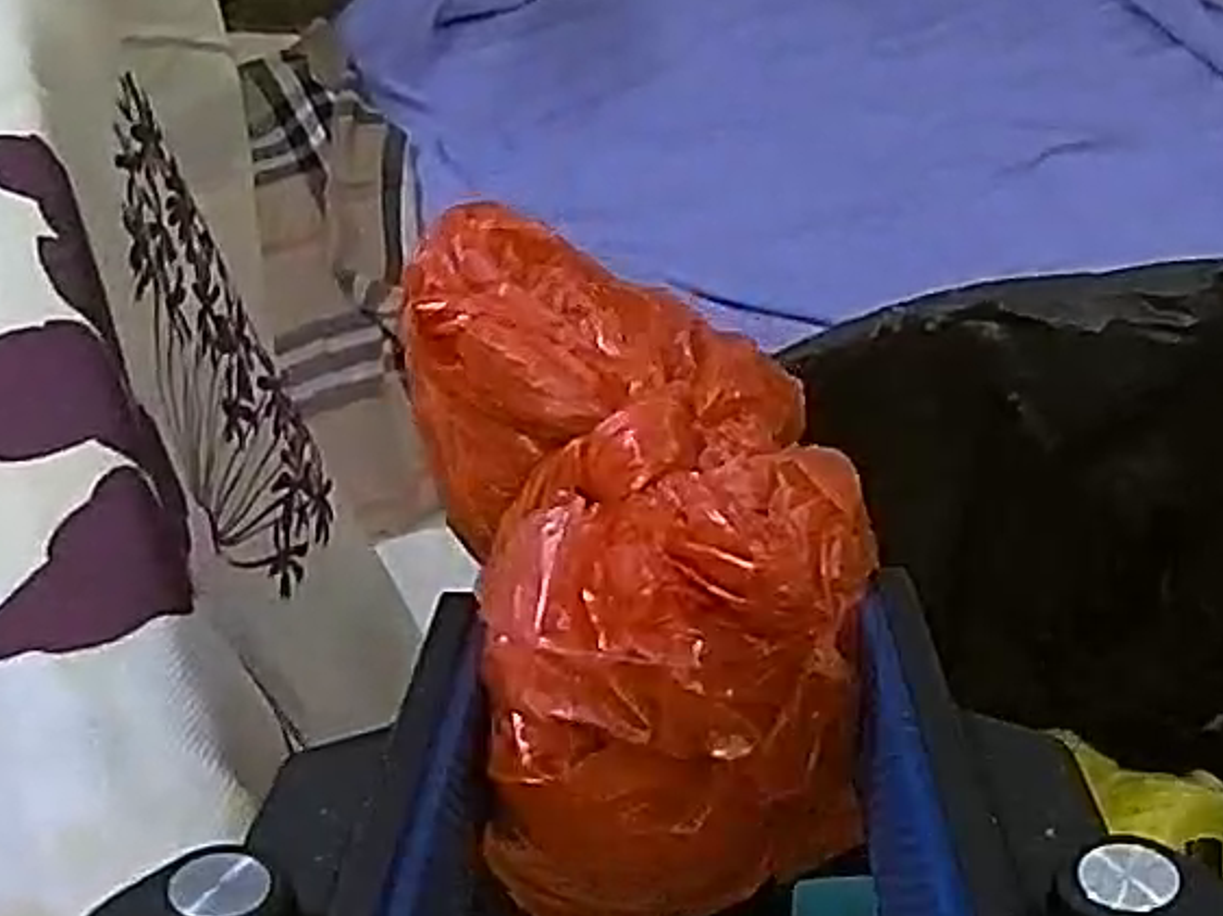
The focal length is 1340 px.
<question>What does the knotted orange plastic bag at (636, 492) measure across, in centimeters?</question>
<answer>around 3.4 centimeters</answer>
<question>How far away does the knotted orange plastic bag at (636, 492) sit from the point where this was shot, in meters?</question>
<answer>around 0.116 meters</answer>
